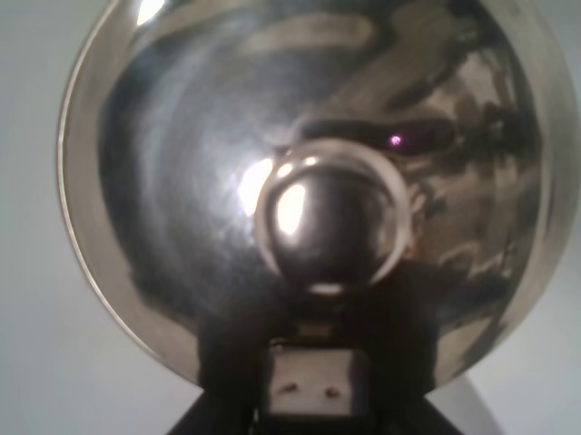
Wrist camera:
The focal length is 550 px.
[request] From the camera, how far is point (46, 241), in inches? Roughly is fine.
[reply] 11in
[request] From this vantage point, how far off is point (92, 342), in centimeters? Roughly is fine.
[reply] 29cm
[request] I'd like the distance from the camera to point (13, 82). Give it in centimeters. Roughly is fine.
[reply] 27cm
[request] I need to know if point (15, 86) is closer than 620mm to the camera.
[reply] Yes
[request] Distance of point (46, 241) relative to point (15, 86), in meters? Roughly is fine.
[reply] 0.08m
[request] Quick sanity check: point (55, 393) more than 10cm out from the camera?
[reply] Yes
